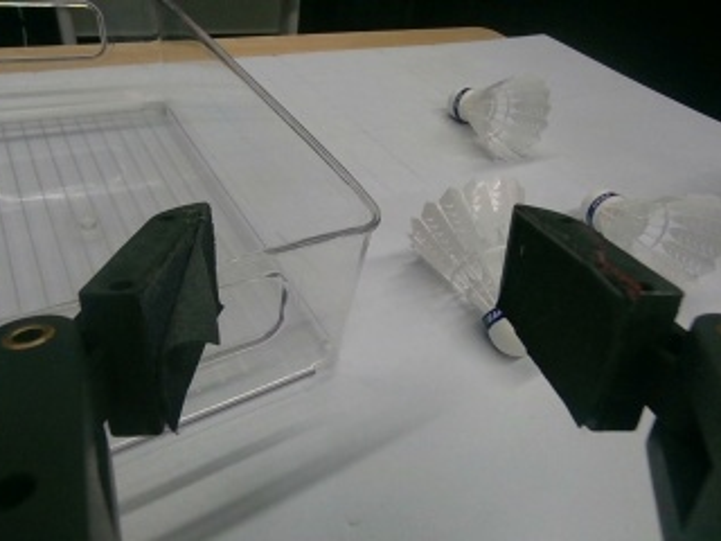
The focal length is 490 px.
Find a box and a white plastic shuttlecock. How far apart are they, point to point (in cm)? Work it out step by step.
Box: at (32, 145), depth ≈ 29.1 cm
White plastic shuttlecock: at (503, 109), depth ≈ 36.5 cm
Difference across the image ≈ 31.1 cm
Depth difference = 36.5 − 29.1 = 7.4 cm
Distance = √(difference across the image² + depth difference²) = √(31.1² + 7.4²) = 32.0 cm
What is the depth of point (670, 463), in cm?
7.1
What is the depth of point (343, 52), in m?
0.488
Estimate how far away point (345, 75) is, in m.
0.448
